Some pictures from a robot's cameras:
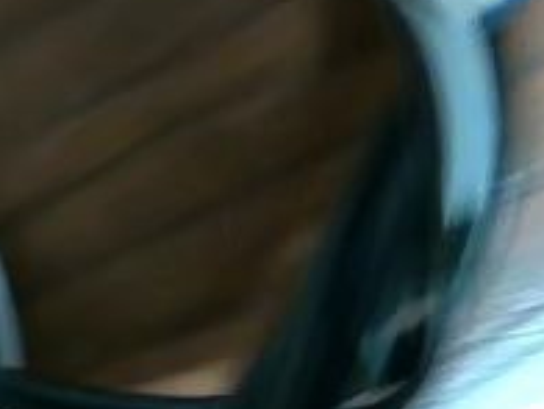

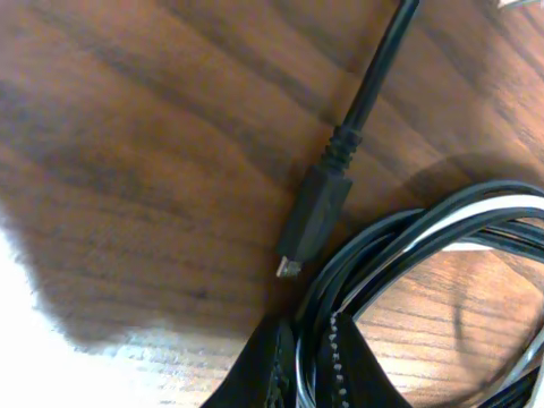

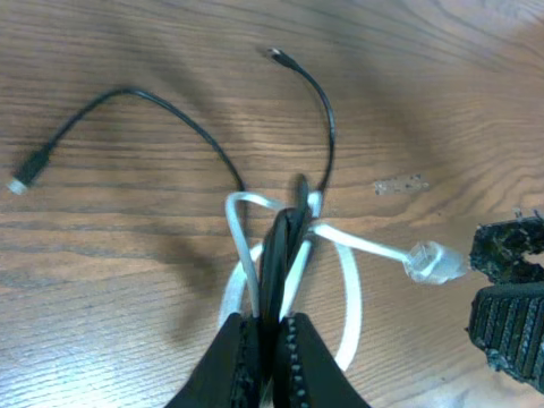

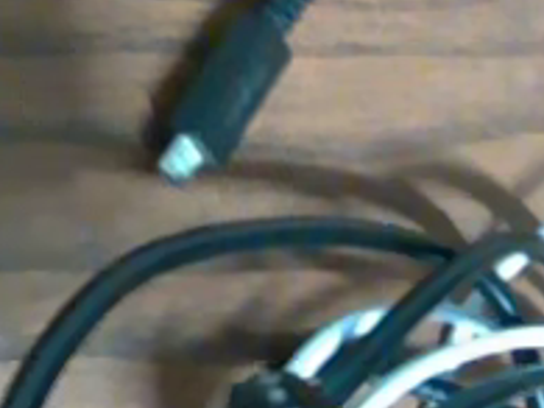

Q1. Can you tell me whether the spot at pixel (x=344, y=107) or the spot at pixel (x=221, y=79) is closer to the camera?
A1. the spot at pixel (x=221, y=79)

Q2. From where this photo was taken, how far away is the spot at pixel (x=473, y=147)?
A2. approx. 17.8 cm

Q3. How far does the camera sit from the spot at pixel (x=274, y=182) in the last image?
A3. approx. 14.9 cm

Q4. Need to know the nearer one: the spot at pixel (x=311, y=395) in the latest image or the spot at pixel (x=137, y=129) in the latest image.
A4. the spot at pixel (x=311, y=395) in the latest image

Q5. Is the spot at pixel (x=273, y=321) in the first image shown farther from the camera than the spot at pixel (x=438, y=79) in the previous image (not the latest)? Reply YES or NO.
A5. NO

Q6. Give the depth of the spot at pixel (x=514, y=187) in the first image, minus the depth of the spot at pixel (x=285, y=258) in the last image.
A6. -2.9 cm

